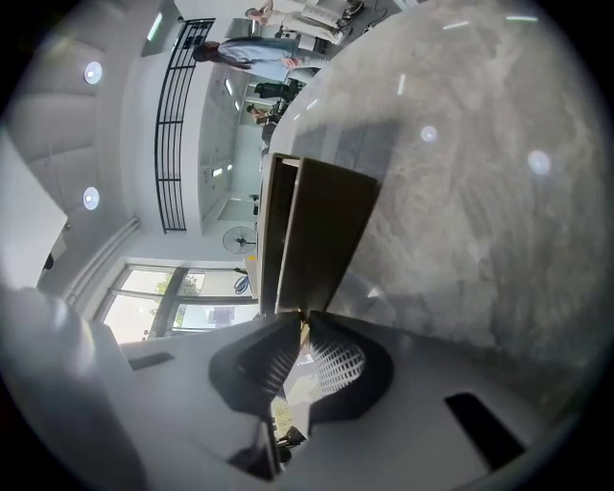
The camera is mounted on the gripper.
Which is nearer to the camera, would you say: point 443,248 or point 255,271? Answer: point 443,248
Is the camera more than 20 feet away from point 197,182? (yes/no) Answer: no
Need depth of point 198,240 from the camera. Measure in feet. Answer: 11.9 feet
Estimate the distance between the camera and point 246,131. Measure in feet. Answer: 18.9 feet
Please tell me whether point 183,274 or point 242,176 is farther from the camera. Answer: point 242,176
Straight-line distance, point 242,176 to point 443,248? Measure in feet. Answer: 28.1 feet
